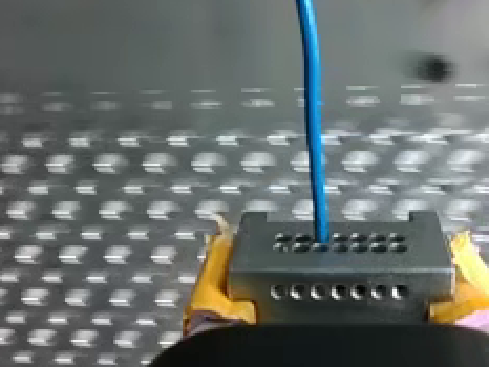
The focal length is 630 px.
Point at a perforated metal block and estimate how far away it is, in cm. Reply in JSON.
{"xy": [370, 277], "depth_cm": 11.2}
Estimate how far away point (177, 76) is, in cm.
23.9
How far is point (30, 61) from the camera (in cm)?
24.4
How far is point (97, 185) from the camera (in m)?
0.256
